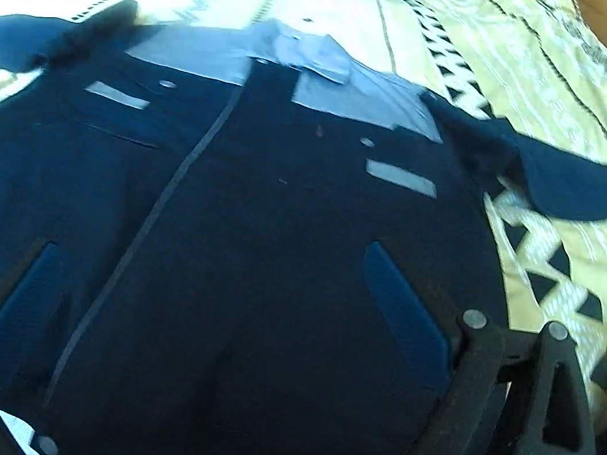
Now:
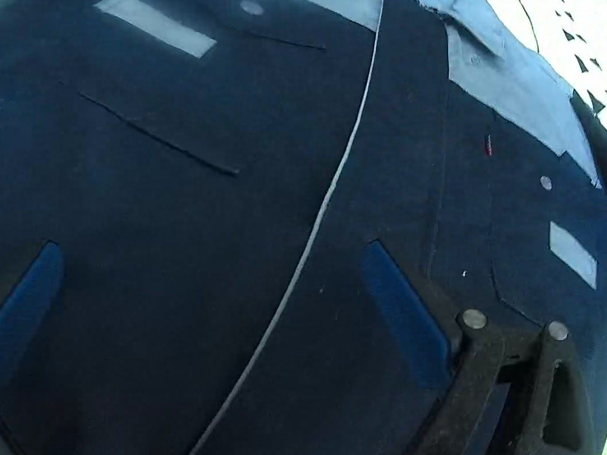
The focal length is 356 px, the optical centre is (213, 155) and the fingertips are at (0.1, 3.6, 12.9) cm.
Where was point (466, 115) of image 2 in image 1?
[304, 119]
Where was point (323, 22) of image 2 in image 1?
[208, 85]
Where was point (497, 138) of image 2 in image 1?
[330, 127]
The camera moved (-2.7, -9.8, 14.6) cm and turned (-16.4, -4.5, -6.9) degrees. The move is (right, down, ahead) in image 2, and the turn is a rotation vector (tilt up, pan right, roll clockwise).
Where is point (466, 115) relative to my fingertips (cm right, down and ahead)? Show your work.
Match in image 1: (304, 119)
Lens distortion: too large to triangulate
Depth ≈ 16.6 cm
Right of the camera ≈ 14.6 cm
Down from the camera ≈ -2.3 cm
Offset = (right, down, depth) − fingertips = (14.6, -2.3, 16.6) − (0.1, 3.6, 12.9) = (14.5, -5.9, 3.7) cm
If I closed now, would that point be between the fingertips? no
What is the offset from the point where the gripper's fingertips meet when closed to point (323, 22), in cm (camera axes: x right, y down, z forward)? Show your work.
Match in image 1: (208, 85)
Lens distortion: too large to triangulate
Depth ≈ 19.3 cm
Right of the camera ≈ 6.5 cm
Down from the camera ≈ -7.9 cm
Offset = (right, down, depth) − fingertips = (6.5, -7.9, 19.3) − (0.1, 3.6, 12.9) = (6.4, -11.5, 6.4) cm
If I closed now, would that point be between the fingertips? no
